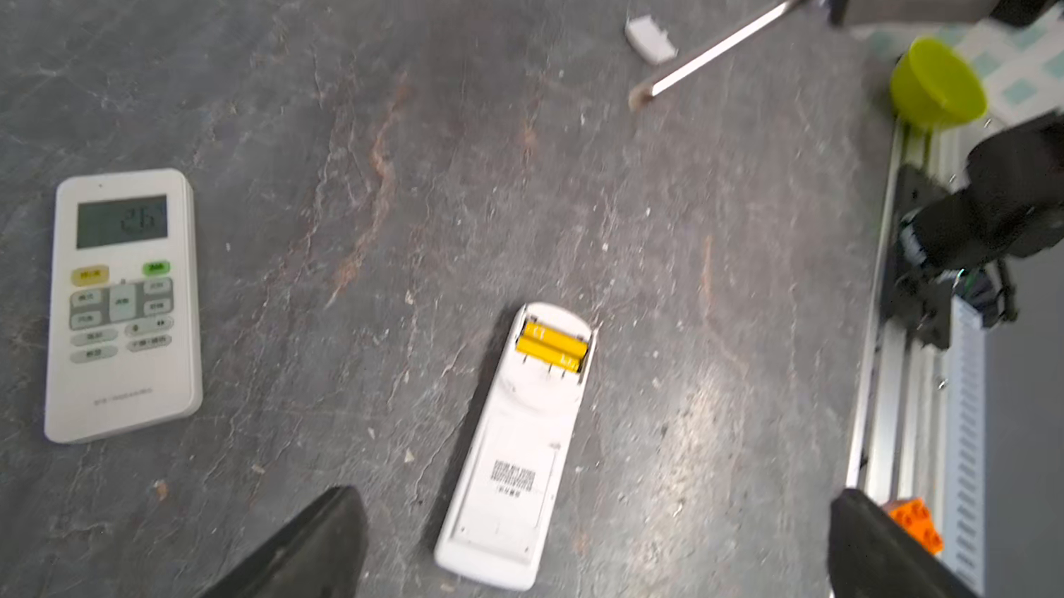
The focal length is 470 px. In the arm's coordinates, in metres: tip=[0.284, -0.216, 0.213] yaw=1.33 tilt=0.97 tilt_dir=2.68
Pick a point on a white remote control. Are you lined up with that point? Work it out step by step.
White remote control: at (125, 355)
Where the gripper would land if lowered straight down: (483, 515)
Error right in the picture: about -0.178 m
Error up in the picture: about 0.067 m
Picture right, in the arm's axes = (cos(yaw), sin(yaw)) = (cos(1.33), sin(1.33)) = (0.238, 0.971)
Picture up, in the arm's axes = (-sin(yaw), cos(yaw)) = (-0.971, 0.238)
Move = error right * picture right + error up * picture up = -0.178 * (0.238, 0.971) + 0.067 * (-0.971, 0.238) = (-0.107, -0.157) m
New position = tip + move = (0.284, -0.216) + (-0.107, -0.157) = (0.177, -0.373) m
Distance to move = sqrt((-0.107)^2 + (-0.157)^2) = 0.190 m
Lined up (within 0.02 m)? 0.190 >= 0.02, so no
